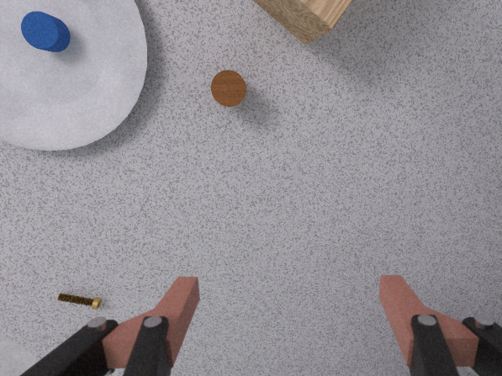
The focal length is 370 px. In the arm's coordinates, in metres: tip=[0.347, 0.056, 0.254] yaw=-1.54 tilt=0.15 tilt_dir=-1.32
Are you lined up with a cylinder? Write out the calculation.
Cylinder: pixel (228, 88)
Spot straight below the gripper: (251, 158)
Error right in the picture ≈ -0.019 m
Error up in the picture ≈ 0.067 m
Picture right, in the arm's axes = (cos(yaw), sin(yaw)) = (cos(-1.54), sin(-1.54)) = (0.031, -1.000)
Picture up, in the arm's axes = (-sin(yaw), cos(yaw)) = (1.000, 0.031)
Move = error right × picture right + error up × picture up = -0.019 × (0.031, -1.000) + 0.067 × (1.000, 0.031) = (0.066, 0.021) m
Goal = tip + move = (0.347, 0.056) + (0.066, 0.021) = (0.413, 0.077) m
Distance to move = √(0.066² + 0.021²) = 0.069 m
Lined up (within 0.02 m)? 0.069 ≥ 0.02, so no
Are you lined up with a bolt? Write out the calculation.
Bolt: pixel (80, 300)
Spot straight below the gripper: (251, 158)
Error right in the picture ≈ -0.180 m
Error up in the picture ≈ -0.140 m
Picture right, in the arm's axes = (cos(yaw), sin(yaw)) = (cos(-1.54), sin(-1.54)) = (0.031, -1.000)
Picture up, in the arm's axes = (-sin(yaw), cos(yaw)) = (1.000, 0.031)
Move = error right × picture right + error up × picture up = -0.180 × (0.031, -1.000) + (-0.140) × (1.000, 0.031) = (-0.146, 0.176) m
Goal = tip + move = (0.347, 0.056) + (-0.146, 0.176) = (0.201, 0.232) m
Distance to move = √((-0.146)² + 0.176²) = 0.229 m
Lined up (within 0.02 m)? 0.229 ≥ 0.02, so no
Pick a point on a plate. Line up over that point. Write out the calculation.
Plate: pixel (34, 80)
Spot straight below the gripper: (251, 158)
Error right in the picture ≈ -0.184 m
Error up in the picture ≈ 0.076 m
Picture right, in the arm's axes = (cos(yaw), sin(yaw)) = (cos(-1.54), sin(-1.54)) = (0.031, -1.000)
Picture up, in the arm's axes = (-sin(yaw), cos(yaw)) = (1.000, 0.031)
Move = error right × picture right + error up × picture up = -0.184 × (0.031, -1.000) + 0.076 × (1.000, 0.031) = (0.070, 0.186) m
Goal = tip + move = (0.347, 0.056) + (0.070, 0.186) = (0.417, 0.242) m
Distance to move = √(0.070² + 0.186²) = 0.199 m
Already lined up (within 0.02 m)? 0.199 ≥ 0.02, so no
